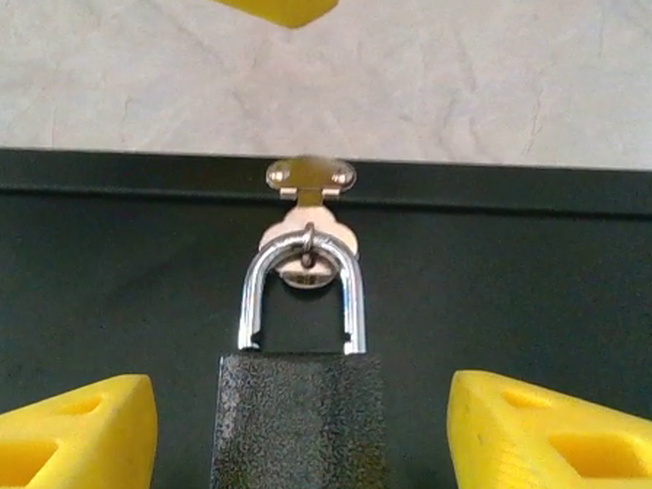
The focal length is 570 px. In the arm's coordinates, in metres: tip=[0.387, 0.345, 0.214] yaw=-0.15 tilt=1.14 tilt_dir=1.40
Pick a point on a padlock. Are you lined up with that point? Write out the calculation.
Padlock: at (301, 428)
Going straight down, the gripper lands at: (298, 423)
Gap right in the image: about 0.001 m
Gap up in the image: about -0.001 m
Image right, in the arm's axes = (cos(yaw), sin(yaw)) = (cos(-0.15), sin(-0.15)) = (0.989, -0.149)
Image up, in the arm's axes = (-sin(yaw), cos(yaw)) = (0.149, 0.989)
Move = gap right * image right + gap up * image up = 0.001 * (0.989, -0.149) + (-0.001) * (0.149, 0.989) = (0.001, -0.001) m
Target = tip + move = (0.387, 0.345) + (0.001, -0.001) = (0.388, 0.344) m
Length of the move = sqrt(0.001^2 + (-0.001)^2) = 0.001 m
Lined up (within 0.02 m)? 0.001 < 0.02, so yes
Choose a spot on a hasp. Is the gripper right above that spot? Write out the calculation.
Hasp: at (310, 176)
Going straight down, the gripper lands at: (298, 423)
Gap right in the image: about 0.004 m
Gap up in the image: about 0.062 m
Image right, in the arm's axes = (cos(yaw), sin(yaw)) = (cos(-0.15), sin(-0.15)) = (0.989, -0.149)
Image up, in the arm's axes = (-sin(yaw), cos(yaw)) = (0.149, 0.989)
Move = gap right * image right + gap up * image up = 0.004 * (0.989, -0.149) + 0.062 * (0.149, 0.989) = (0.013, 0.061) m
Target = tip + move = (0.387, 0.345) + (0.013, 0.061) = (0.400, 0.406) m
Length of the move = sqrt(0.013^2 + 0.061^2) = 0.062 m
Lined up (within 0.02 m)? 0.062 >= 0.02, so no
